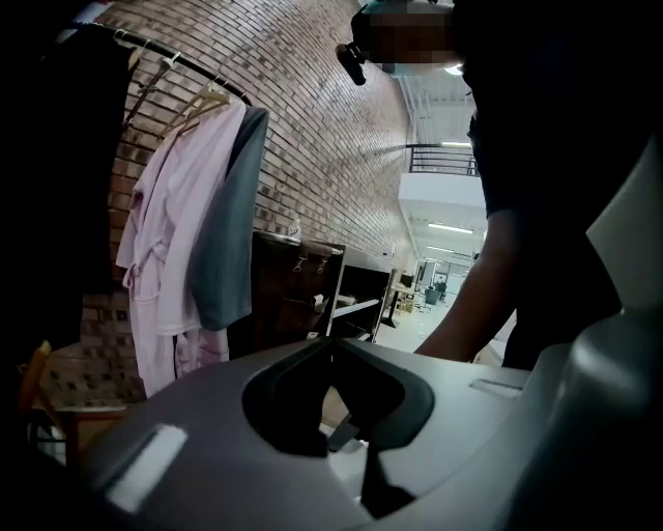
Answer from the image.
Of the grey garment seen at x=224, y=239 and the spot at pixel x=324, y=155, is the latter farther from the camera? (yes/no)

yes

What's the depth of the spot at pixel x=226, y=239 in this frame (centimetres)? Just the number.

26.6

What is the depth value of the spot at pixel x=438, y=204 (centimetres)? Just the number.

258.2

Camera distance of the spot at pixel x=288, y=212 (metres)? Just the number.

0.916

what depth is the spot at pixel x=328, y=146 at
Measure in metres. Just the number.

1.053

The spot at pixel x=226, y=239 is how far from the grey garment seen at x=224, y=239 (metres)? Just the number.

0.006

